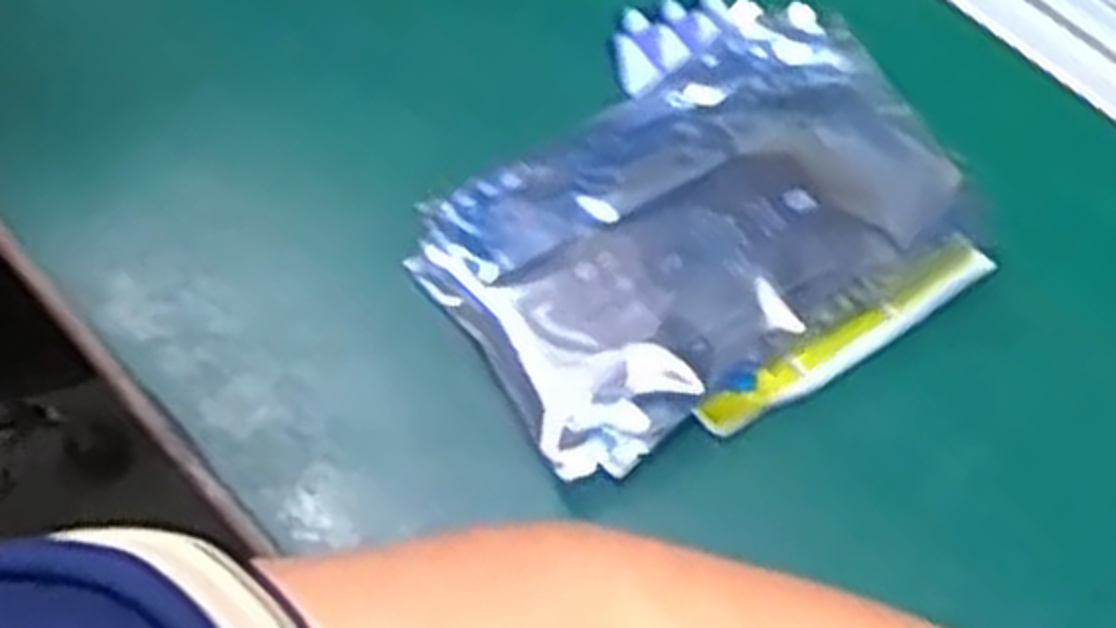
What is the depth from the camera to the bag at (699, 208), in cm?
47.8
